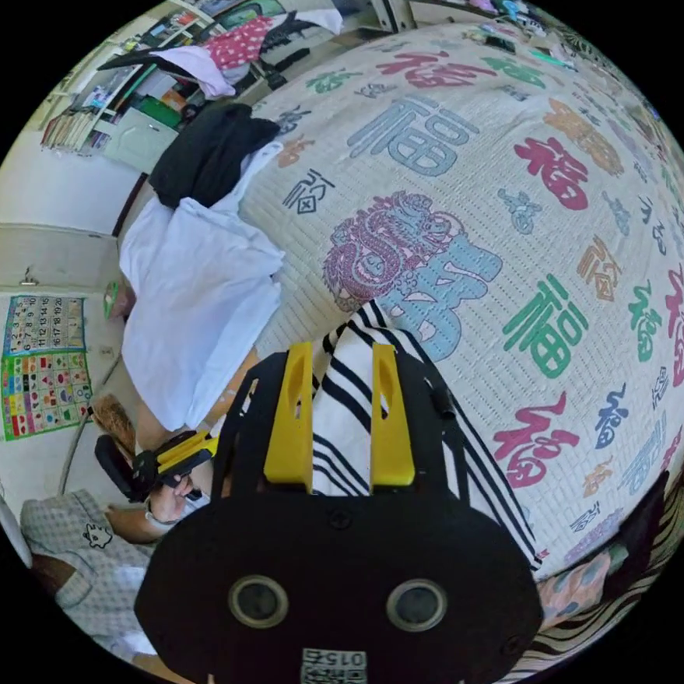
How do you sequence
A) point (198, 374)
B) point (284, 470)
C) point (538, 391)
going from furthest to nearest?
point (198, 374) → point (538, 391) → point (284, 470)

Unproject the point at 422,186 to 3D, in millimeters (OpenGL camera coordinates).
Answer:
(91, 179, -205)

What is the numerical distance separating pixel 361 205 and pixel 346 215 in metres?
0.021

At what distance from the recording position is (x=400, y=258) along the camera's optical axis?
0.712 ft

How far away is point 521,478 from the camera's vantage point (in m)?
0.173

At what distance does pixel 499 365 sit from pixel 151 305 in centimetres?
40.6

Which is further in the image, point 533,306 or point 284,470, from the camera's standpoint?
point 533,306

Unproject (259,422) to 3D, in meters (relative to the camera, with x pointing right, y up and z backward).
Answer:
(-0.030, -0.029, -0.073)

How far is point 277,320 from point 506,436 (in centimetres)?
30.1

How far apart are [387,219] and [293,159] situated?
0.588ft

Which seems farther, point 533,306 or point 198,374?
point 198,374

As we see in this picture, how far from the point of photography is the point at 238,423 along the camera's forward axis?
7.4cm

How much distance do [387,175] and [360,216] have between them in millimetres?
66

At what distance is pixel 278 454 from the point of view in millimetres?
63

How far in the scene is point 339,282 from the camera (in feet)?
0.783

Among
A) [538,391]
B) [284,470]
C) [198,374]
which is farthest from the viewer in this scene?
[198,374]

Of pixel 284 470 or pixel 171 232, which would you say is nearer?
pixel 284 470

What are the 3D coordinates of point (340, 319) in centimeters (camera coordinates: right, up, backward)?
(-0.2, 2.5, -24.0)

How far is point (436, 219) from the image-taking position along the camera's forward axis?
0.203m

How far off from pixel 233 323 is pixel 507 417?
0.326 meters

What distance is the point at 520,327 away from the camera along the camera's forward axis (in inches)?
7.06

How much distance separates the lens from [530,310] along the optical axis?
0.175 m

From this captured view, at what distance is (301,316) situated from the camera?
25.5cm
